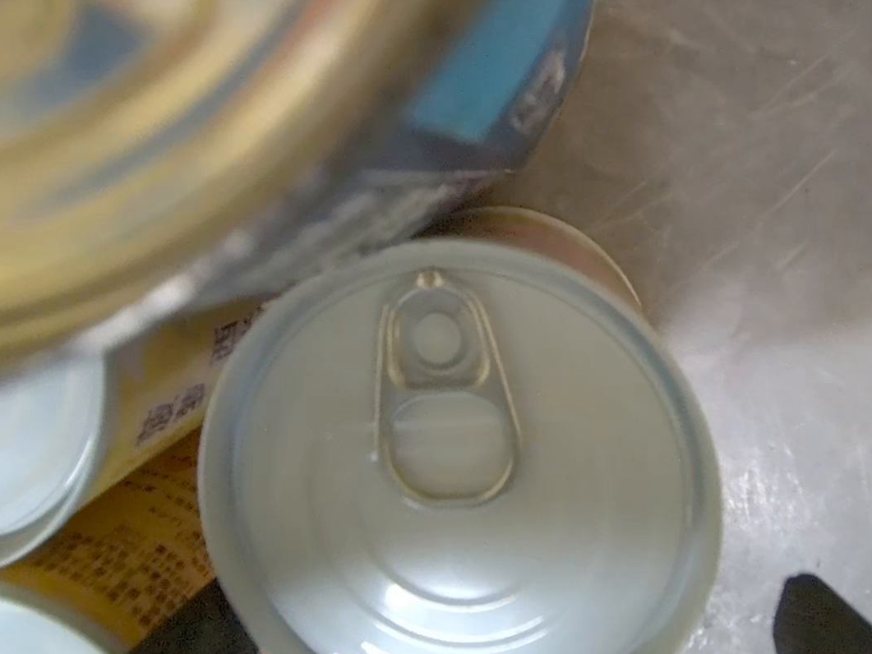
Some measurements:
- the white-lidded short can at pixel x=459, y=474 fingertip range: 0.028 m
